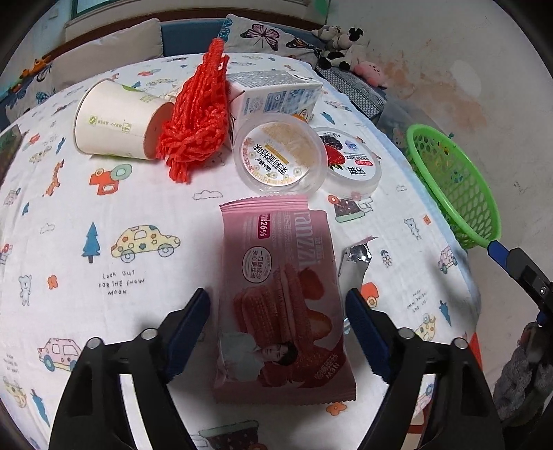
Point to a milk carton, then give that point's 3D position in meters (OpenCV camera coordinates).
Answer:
(276, 93), at (0.001, -0.119, 0.150)

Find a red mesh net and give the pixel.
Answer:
(196,117)

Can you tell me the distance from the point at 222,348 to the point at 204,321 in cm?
1.7

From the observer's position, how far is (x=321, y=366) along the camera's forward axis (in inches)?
3.53

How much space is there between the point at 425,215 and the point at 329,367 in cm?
22.2

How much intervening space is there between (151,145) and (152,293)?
109 mm

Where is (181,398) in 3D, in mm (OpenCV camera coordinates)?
(-54, 92, 86)

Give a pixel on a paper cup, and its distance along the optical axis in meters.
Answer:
(117, 121), 0.110 meters

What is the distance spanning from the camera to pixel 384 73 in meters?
0.84

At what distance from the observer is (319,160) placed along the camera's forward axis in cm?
13.3

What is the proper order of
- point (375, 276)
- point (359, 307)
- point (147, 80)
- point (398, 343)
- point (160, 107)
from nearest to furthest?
point (398, 343)
point (359, 307)
point (160, 107)
point (375, 276)
point (147, 80)

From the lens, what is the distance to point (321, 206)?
6.90 inches

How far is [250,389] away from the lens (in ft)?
0.28

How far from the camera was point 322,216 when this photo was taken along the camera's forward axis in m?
0.12

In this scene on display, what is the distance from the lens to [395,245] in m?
0.18

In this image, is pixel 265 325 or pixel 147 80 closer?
pixel 265 325

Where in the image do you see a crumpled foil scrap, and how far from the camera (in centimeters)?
[356,258], 15.9 centimeters

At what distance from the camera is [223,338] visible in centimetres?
9.8

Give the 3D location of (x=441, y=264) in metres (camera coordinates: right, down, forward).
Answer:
(0.186, 0.033, 0.184)

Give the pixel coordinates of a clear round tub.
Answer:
(278, 154)

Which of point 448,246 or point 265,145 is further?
point 448,246

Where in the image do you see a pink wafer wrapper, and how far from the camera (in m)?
[280, 305], 0.104 m

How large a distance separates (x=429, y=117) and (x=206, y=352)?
3.980 ft
